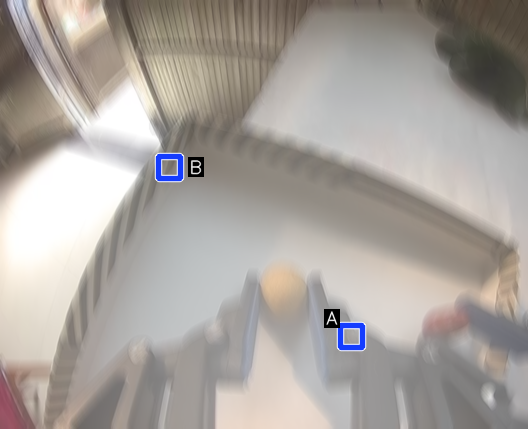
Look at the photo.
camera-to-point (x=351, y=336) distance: 72 mm
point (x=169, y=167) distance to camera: 137 mm
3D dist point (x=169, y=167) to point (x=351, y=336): 126 mm
